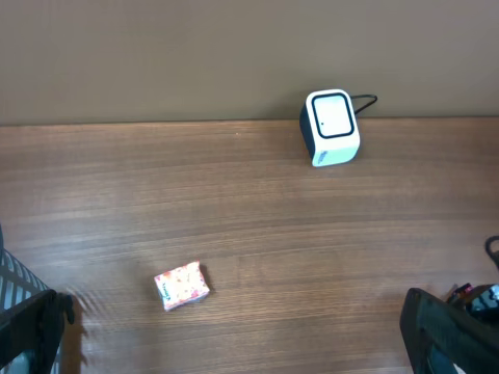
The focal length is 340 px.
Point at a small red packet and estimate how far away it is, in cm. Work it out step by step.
Location: (181, 282)
Endpoints: (160, 293), (203, 278)
Size in pixels = √((203 - 160)² + (293 - 278)²) = 46 px
Actual size ≈ 6.7 cm
Distance from the camera = focal length × actual size / size in pixels = 340 × 6.7 / 46 = 49.5 cm
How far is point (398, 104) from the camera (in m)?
0.702
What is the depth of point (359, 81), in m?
0.634
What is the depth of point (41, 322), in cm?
8.5
